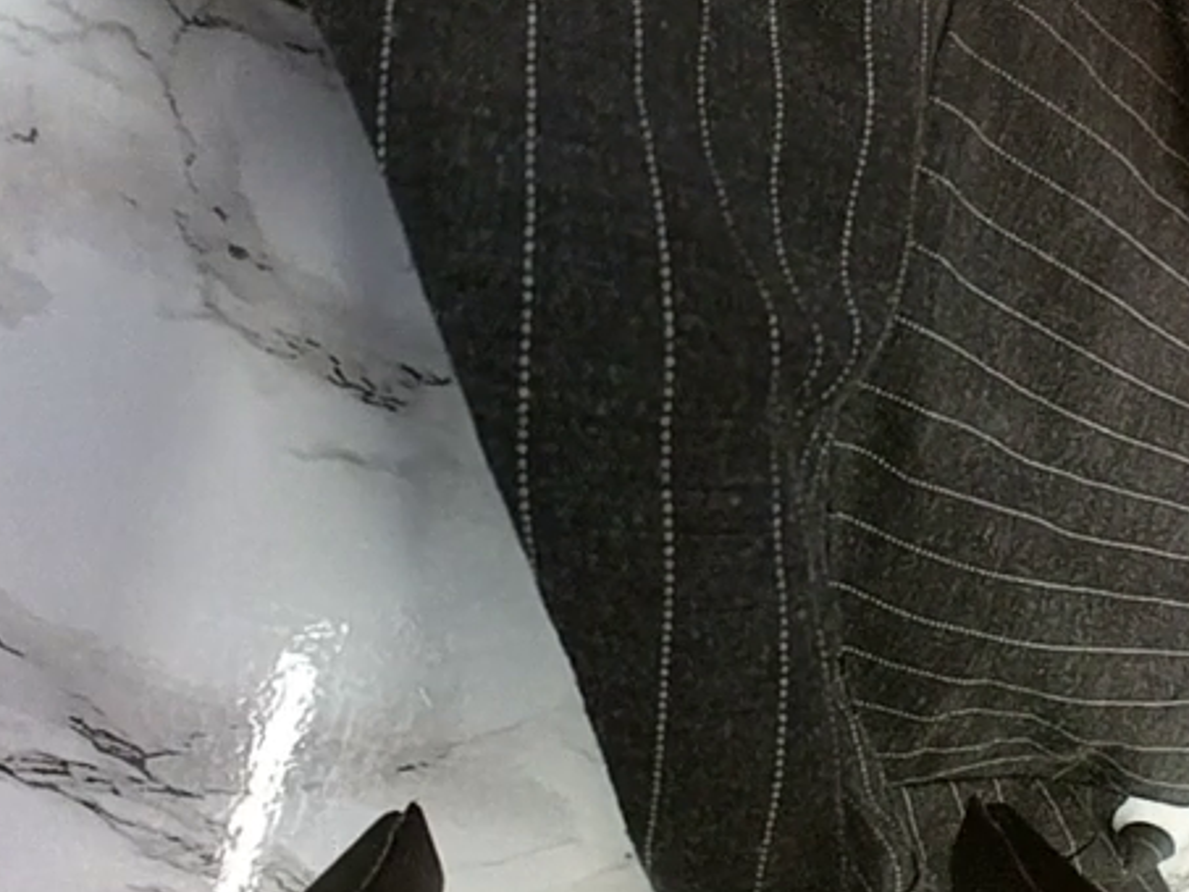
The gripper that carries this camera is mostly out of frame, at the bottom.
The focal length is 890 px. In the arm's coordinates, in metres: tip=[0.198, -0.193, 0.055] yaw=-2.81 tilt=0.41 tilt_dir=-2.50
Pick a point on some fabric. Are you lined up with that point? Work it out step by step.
Fabric: pixel (948, 174)
Where the gripper would land: (697, 861)
Gap right in the picture ≈ 0.063 m
Gap up in the picture ≈ 0.071 m
Picture right, in the arm's axes = (cos(yaw), sin(yaw)) = (cos(-2.81), sin(-2.81)) = (-0.946, -0.326)
Picture up, in the arm's axes = (-sin(yaw), cos(yaw)) = (0.326, -0.946)
Move = gap right × picture right + gap up × picture up = 0.063 × (-0.946, -0.326) + 0.071 × (0.326, -0.946) = (-0.036, -0.088) m
Goal = tip + move = (0.198, -0.193) + (-0.036, -0.088) = (0.162, -0.281) m
Distance to move = √((-0.036)² + (-0.088)²) = 0.095 m
Lined up (within 0.02 m)? 0.095 ≥ 0.02, so no
